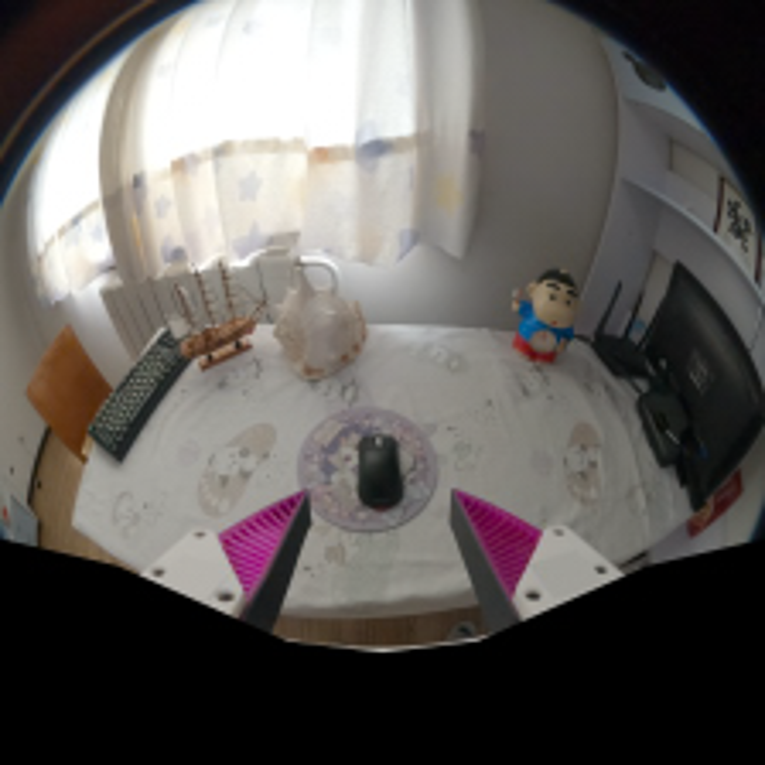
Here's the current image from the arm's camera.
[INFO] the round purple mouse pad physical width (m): 0.219
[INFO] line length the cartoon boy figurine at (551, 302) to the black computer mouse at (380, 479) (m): 0.479
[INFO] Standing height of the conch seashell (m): 0.138
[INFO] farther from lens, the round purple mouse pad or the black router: black router
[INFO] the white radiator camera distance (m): 0.775
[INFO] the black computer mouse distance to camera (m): 0.412
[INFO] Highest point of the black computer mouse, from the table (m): 0.039
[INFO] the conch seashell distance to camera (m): 0.536
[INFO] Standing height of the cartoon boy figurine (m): 0.213
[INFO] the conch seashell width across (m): 0.180
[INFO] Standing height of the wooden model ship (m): 0.144
